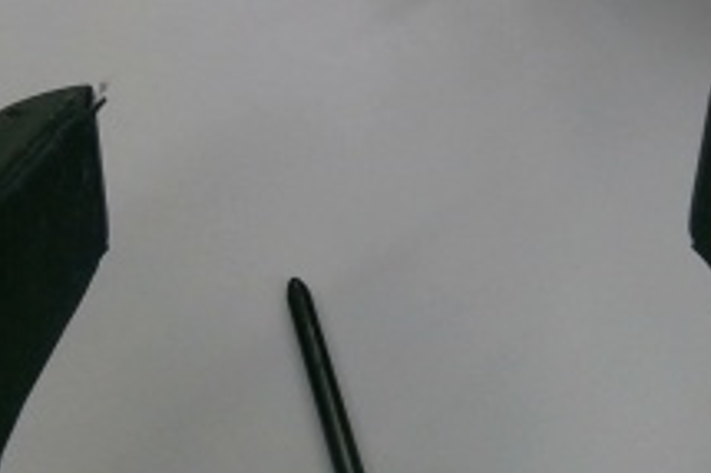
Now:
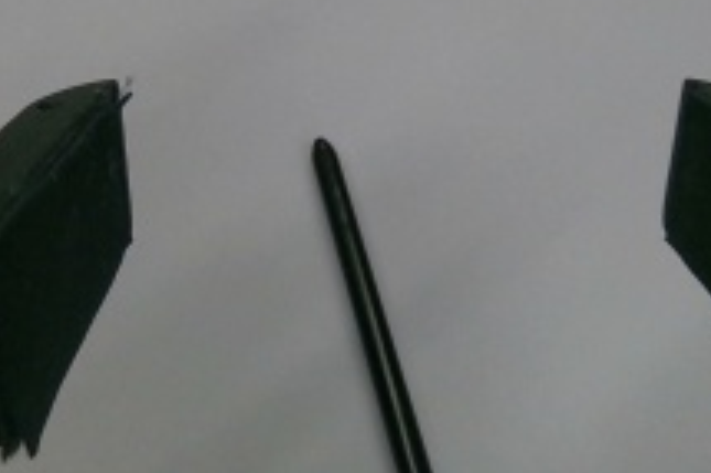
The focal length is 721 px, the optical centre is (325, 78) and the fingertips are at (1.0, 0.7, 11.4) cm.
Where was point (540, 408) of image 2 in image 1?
out of view
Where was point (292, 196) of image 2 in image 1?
[265, 332]
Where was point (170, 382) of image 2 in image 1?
out of view
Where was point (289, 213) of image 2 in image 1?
[265, 352]
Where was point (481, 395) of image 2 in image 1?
out of view
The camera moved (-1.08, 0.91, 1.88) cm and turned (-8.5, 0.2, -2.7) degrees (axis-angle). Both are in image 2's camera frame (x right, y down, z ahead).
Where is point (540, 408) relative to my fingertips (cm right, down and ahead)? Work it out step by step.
In image 1: out of view, so can't triangulate
Estimated depth ≈ 16.2 cm
Right of the camera = (x - centre x) · depth / focal length = (540 - 325) · 16.2 / 721 = 4.8 cm
Down from the camera = (y - centre y) · depth / focal length = (408 - 78) · 16.2 / 721 = 7.4 cm
Offset = (right, down, depth) - fingertips = (4.8, 7.4, 16.2) - (1.0, 0.7, 11.4) = (3.8, 6.7, 4.8) cm
Between the fingers? no
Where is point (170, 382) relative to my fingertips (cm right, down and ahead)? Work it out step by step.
In image 1: out of view, so can't triangulate
Estimated depth ≈ 16.8 cm
Right of the camera = (x - centre x) · depth / focal length = (170 - 325) · 16.8 / 721 = -3.6 cm
Down from the camera = (y - centre y) · depth / focal length = (382 - 78) · 16.8 / 721 = 7.1 cm
Offset = (right, down, depth) - fingertips = (-3.6, 7.1, 16.8) - (1.0, 0.7, 11.4) = (-4.6, 6.4, 5.4) cm
Between the fingers? no
